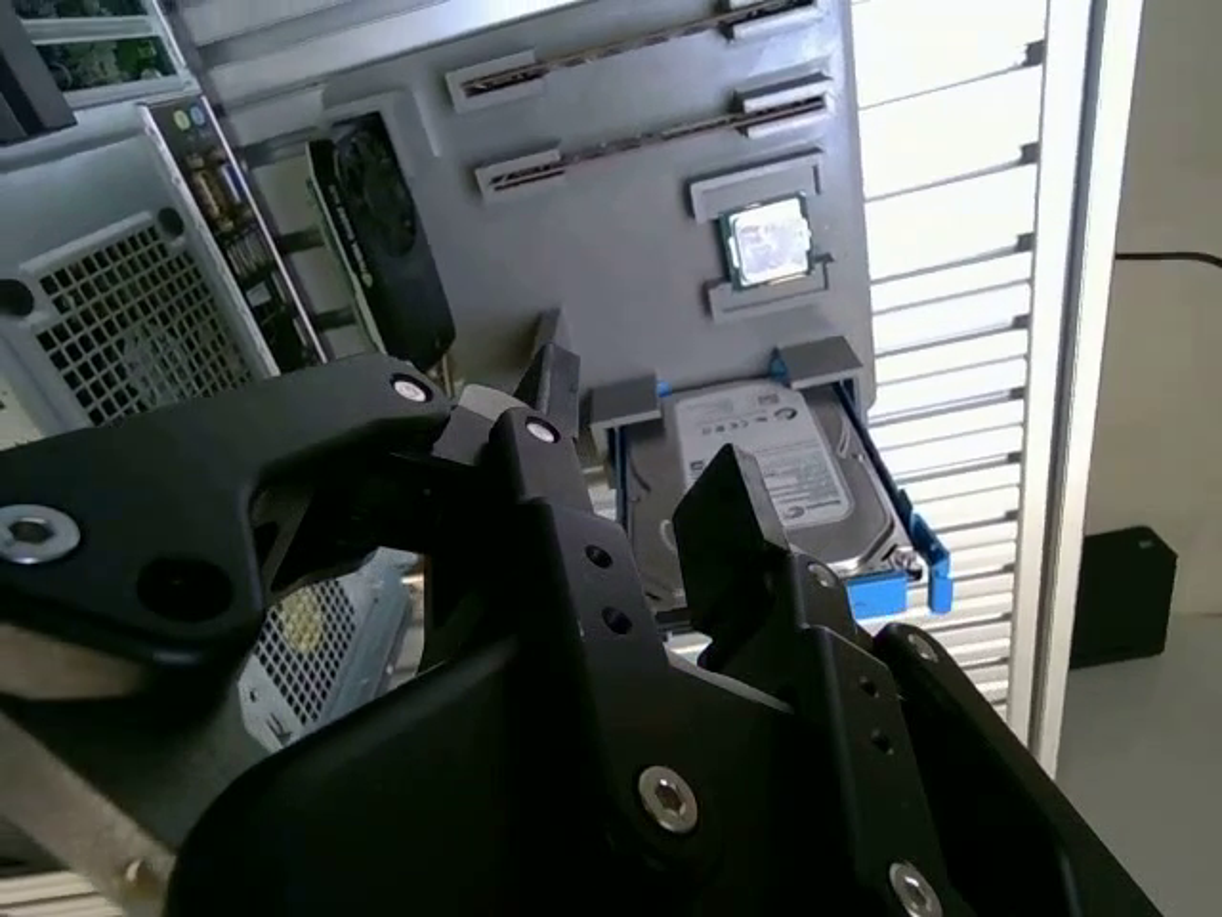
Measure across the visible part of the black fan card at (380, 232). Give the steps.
Actual span ≈ 9.3 cm
Opposite edges: (340, 125), (431, 367)
Span in pixels = √((431 − 340)² + (367 − 125)²) = 259 px
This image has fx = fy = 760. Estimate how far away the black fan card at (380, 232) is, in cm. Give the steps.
Depth = focal length × actual span ÷ span in pixels = 760 × 9.3 ÷ 259 = 27.3 cm
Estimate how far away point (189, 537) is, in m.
0.066
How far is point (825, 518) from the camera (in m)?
0.275
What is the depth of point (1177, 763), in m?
1.259
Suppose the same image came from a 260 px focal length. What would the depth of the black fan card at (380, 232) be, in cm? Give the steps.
Depth = focal length × actual span ÷ span in pixels = 260 × 9.3 ÷ 259 = 9.3 cm
